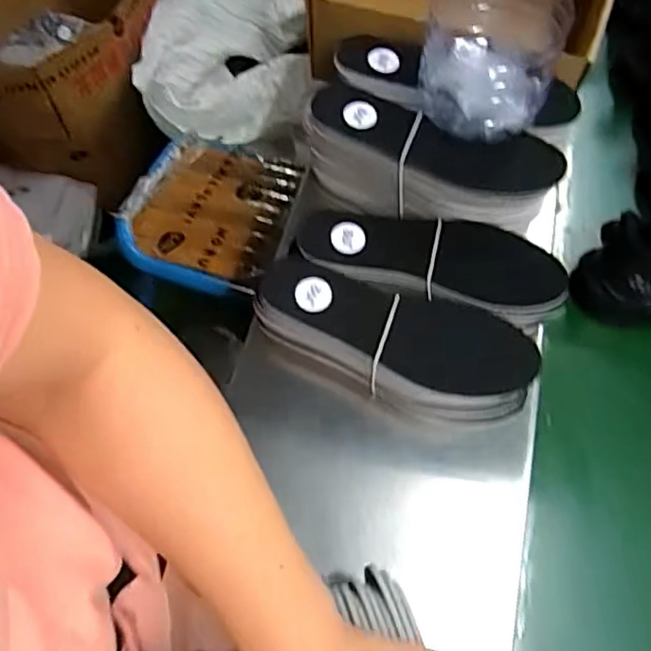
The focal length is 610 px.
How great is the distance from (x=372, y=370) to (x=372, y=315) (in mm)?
42

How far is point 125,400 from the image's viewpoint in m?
0.25

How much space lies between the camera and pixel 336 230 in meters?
0.50

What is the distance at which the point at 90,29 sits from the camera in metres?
1.20

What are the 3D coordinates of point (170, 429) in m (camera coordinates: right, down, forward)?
(-0.065, 0.044, 0.261)

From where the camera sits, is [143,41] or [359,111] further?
[143,41]

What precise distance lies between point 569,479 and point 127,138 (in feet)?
3.49

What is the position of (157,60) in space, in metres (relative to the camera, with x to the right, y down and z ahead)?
(-0.317, -0.504, 1.152)

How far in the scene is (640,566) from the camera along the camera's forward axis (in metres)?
0.49

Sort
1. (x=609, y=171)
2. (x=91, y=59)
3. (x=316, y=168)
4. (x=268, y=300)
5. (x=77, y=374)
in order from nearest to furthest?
(x=77, y=374) < (x=268, y=300) < (x=316, y=168) < (x=609, y=171) < (x=91, y=59)

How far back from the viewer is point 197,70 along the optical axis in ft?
3.90

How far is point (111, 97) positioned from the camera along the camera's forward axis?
1.18m

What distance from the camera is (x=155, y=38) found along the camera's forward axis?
1.20 meters

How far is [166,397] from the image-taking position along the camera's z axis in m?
0.26

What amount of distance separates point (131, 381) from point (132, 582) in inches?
6.63

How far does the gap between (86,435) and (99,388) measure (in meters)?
0.02

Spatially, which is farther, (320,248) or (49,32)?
(49,32)

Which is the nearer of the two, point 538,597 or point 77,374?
point 77,374

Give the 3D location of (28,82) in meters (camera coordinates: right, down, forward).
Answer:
(-0.543, -0.446, 1.120)

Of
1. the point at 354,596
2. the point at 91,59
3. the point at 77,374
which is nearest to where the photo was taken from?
the point at 77,374

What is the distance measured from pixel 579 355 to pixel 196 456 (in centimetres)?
40.0

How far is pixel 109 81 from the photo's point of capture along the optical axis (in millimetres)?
1169

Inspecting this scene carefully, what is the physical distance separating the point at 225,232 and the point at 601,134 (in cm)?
47.7
